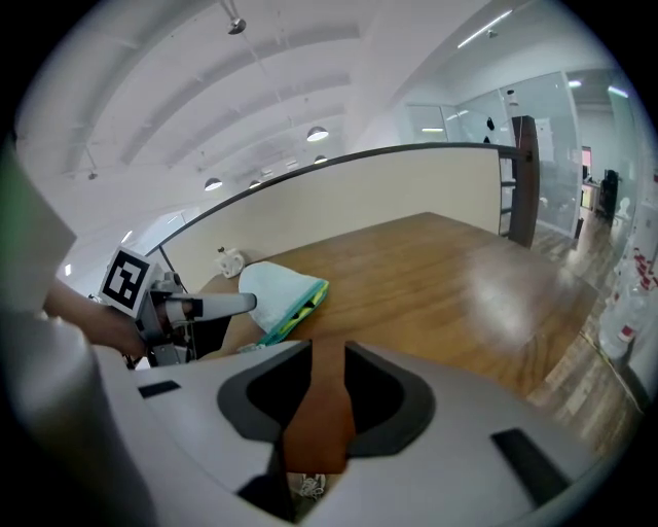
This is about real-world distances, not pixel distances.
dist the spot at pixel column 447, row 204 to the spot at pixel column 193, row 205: 5555 mm.
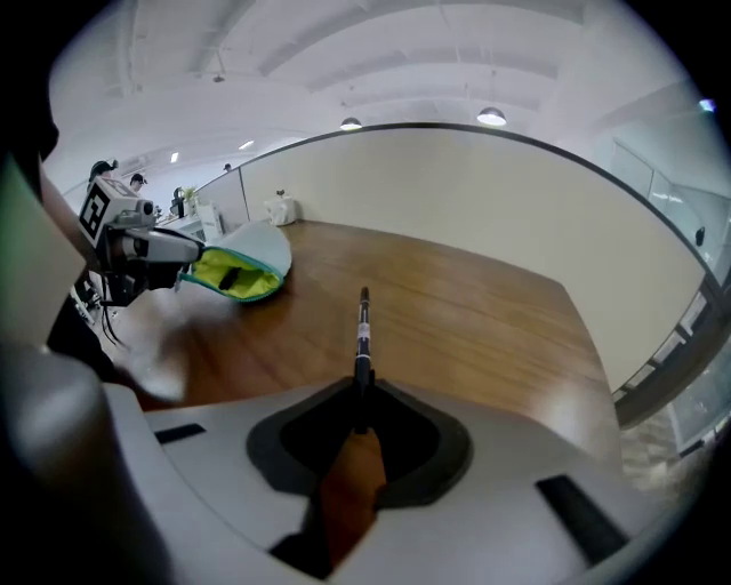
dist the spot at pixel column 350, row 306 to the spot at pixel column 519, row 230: 377 mm.
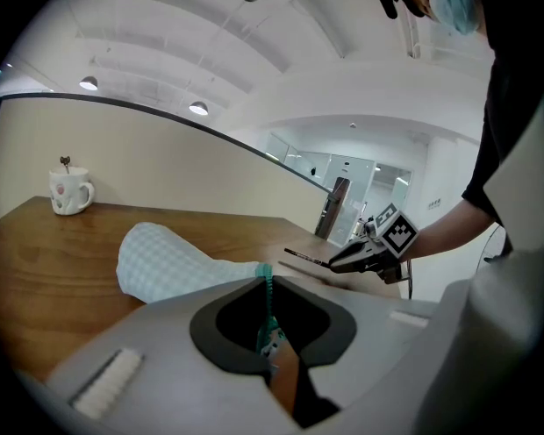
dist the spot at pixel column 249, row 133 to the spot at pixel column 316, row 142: 2028 mm.
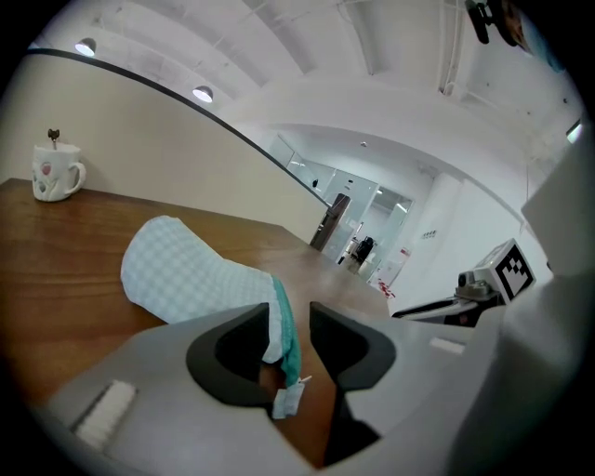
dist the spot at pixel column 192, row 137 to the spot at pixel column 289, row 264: 418 mm.
